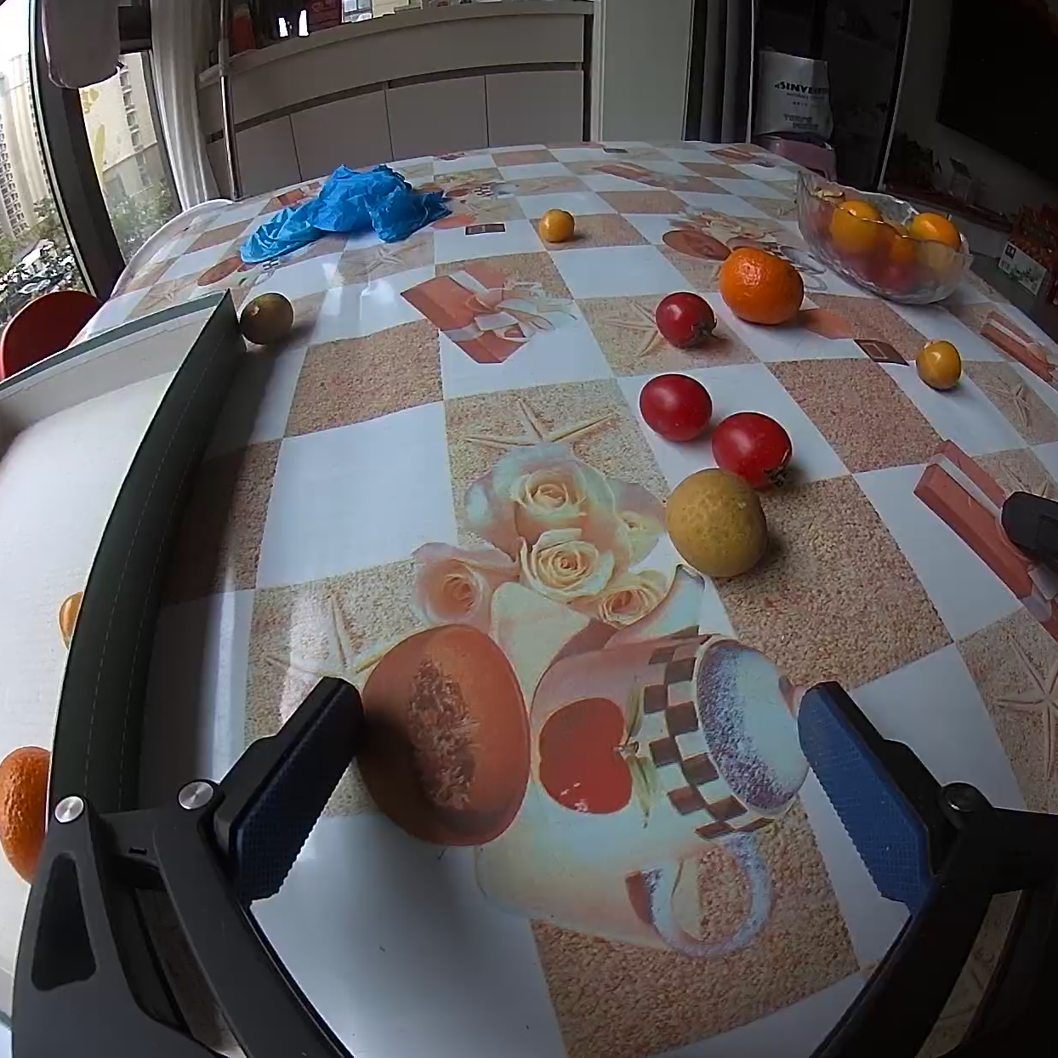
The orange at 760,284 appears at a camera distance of 19.7 cm.
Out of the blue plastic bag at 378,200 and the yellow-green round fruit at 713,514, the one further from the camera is the blue plastic bag.
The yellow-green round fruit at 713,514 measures 2.3 cm across.
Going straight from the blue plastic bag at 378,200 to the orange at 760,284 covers 25.5 cm.
